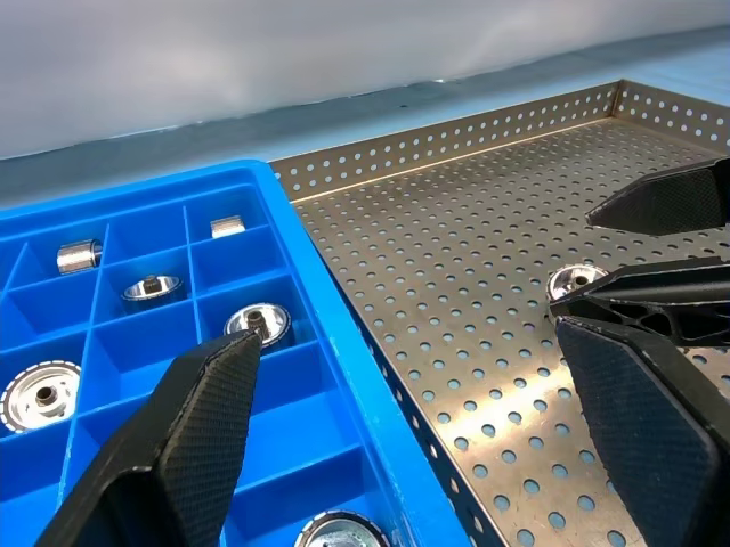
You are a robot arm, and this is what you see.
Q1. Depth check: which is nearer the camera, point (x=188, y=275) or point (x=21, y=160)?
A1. point (x=188, y=275)

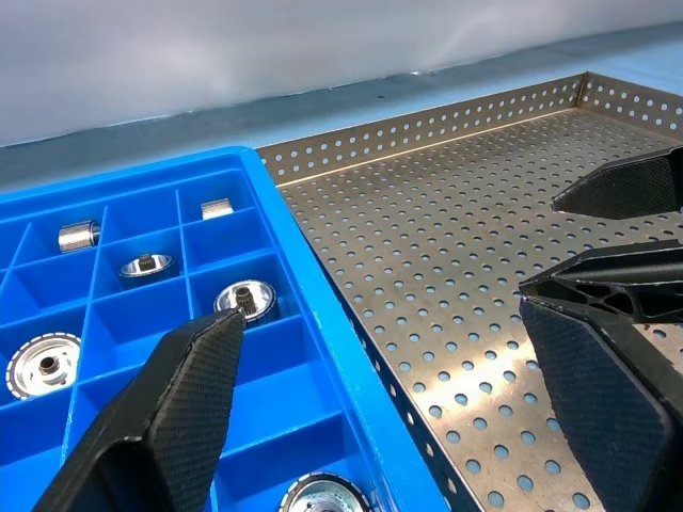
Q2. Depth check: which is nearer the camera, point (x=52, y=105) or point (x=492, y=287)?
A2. point (x=492, y=287)

